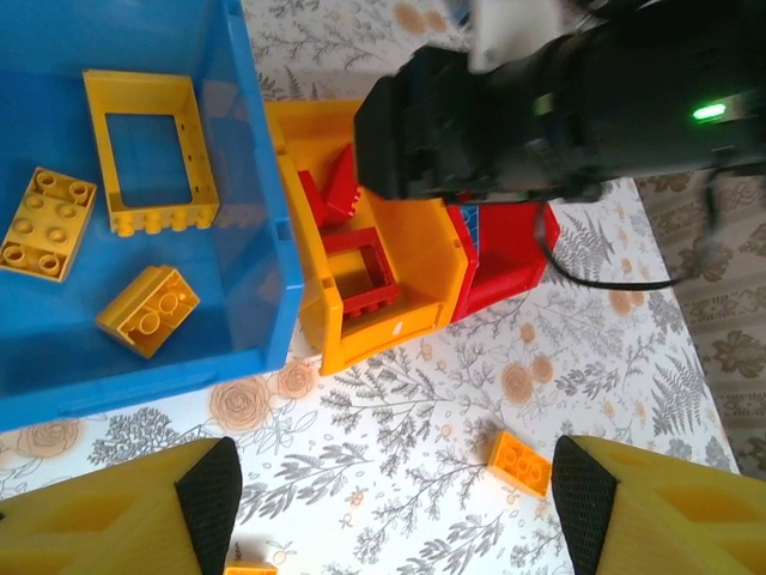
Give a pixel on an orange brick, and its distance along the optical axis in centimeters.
(518, 464), 39.7cm
